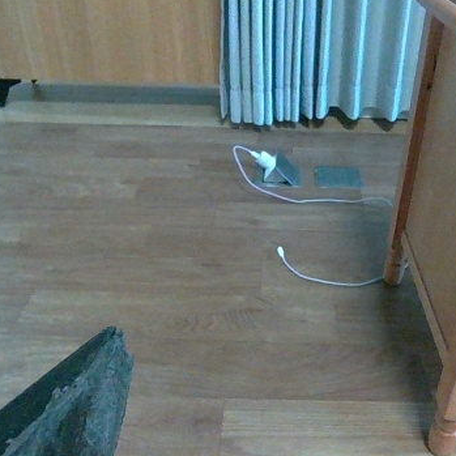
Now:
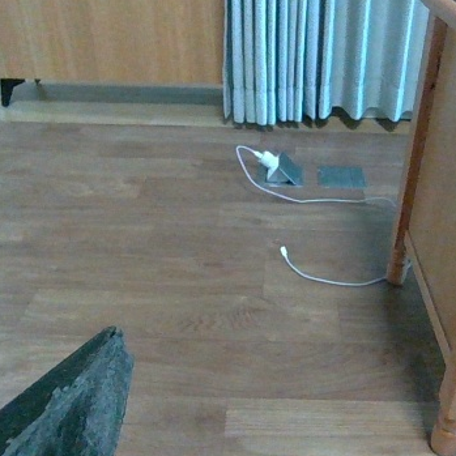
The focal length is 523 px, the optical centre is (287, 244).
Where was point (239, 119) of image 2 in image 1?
[236, 119]
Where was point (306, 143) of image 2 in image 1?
[303, 143]
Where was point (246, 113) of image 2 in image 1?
[243, 113]
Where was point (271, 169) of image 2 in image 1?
[268, 169]
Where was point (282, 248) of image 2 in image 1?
[279, 249]
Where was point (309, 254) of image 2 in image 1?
[305, 254]
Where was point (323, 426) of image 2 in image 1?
[320, 427]
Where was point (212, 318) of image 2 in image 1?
[209, 318]
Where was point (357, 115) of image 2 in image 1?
[354, 115]
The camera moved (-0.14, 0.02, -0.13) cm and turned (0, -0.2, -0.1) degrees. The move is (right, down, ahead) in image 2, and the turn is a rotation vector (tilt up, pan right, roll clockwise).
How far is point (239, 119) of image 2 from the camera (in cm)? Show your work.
Match in image 1: (236, 119)
Lens distortion: small
With the camera's turn undone = (236, 119) rotated by (0, 0.2, 0.1) degrees = (238, 119)
Disparity in x = 238 - 239 = -1 px, too small to triangulate
Depth ≈ 151.3 cm
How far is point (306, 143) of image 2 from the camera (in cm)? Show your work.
Match in image 1: (303, 143)
Lens distortion: small
With the camera's turn undone = (303, 143) rotated by (0, 0.2, 0.1) degrees = (305, 143)
Disparity in x = 305 - 306 = -1 px, too small to triangulate
Depth ≈ 148.3 cm
